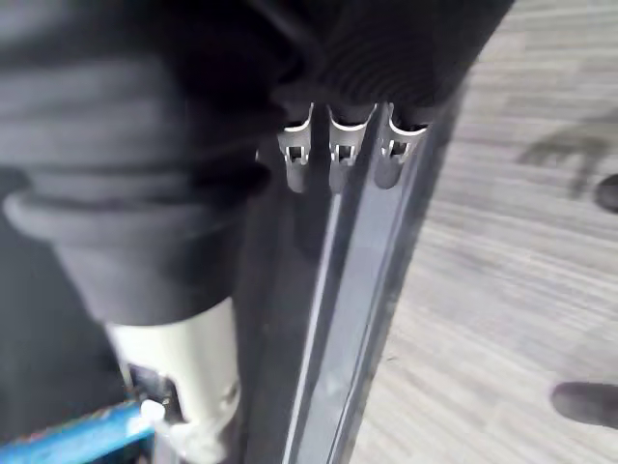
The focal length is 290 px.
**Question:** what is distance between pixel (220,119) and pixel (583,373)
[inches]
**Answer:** About 27.2 in

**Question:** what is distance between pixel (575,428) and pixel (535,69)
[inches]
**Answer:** About 24.4 in

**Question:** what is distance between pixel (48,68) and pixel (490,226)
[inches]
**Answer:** About 25.7 in

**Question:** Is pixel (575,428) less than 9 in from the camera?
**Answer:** No

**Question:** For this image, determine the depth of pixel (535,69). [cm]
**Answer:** About 49.6 cm

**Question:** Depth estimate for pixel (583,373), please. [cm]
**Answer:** About 48.5 cm

